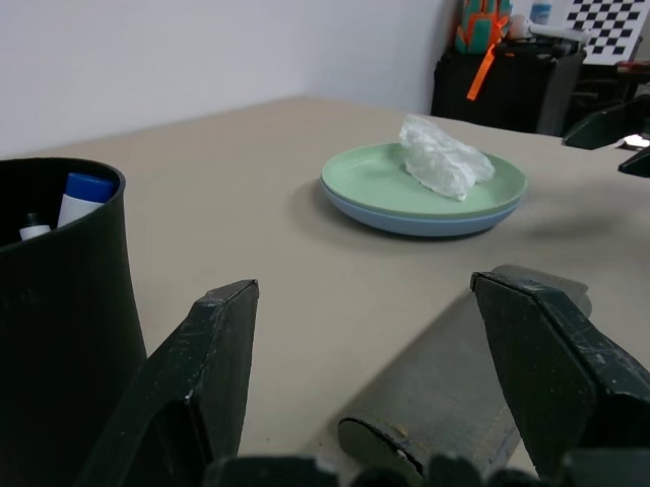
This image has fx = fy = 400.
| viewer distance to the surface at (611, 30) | 118.4cm |
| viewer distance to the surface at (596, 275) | 29.0cm |
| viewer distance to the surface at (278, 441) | 18.5cm |
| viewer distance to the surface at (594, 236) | 34.2cm |
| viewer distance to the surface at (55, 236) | 11.7cm |
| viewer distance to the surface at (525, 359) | 7.8cm |
